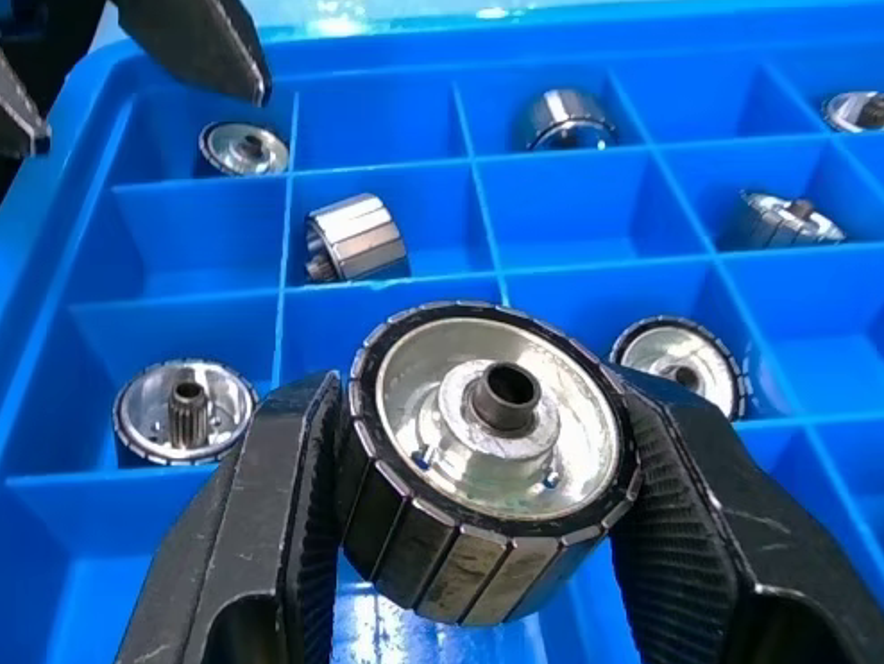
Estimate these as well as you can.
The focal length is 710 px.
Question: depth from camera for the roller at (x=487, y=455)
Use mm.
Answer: 76 mm.

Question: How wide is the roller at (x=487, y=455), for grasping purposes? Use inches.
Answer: 1.3 in.

